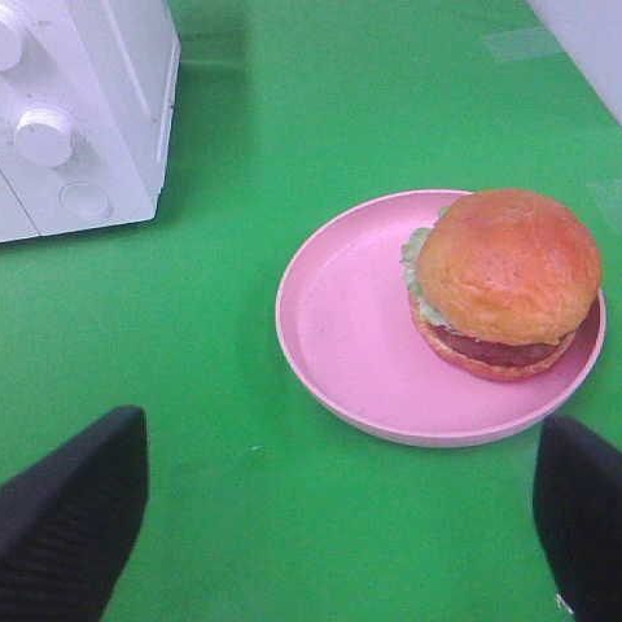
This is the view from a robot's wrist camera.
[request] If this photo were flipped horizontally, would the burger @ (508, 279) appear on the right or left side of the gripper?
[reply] left
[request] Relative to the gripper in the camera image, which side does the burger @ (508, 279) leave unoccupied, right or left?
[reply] left
